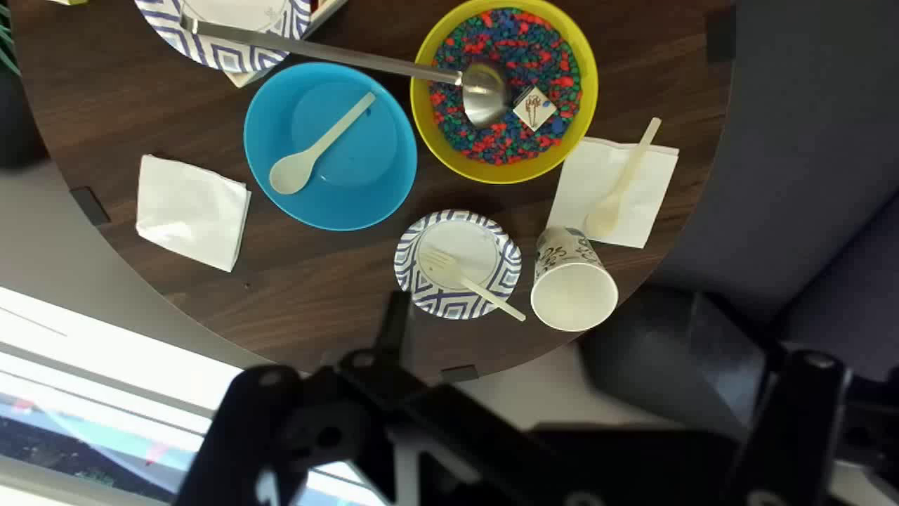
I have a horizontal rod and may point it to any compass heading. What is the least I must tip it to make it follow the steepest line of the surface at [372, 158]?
3°
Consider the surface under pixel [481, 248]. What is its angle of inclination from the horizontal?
7°
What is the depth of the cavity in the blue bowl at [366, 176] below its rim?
5.7 centimetres
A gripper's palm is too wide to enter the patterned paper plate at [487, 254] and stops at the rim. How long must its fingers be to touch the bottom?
2.8 centimetres
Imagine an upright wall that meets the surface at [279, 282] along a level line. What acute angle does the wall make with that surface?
90°
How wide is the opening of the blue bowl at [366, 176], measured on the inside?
16.3 centimetres
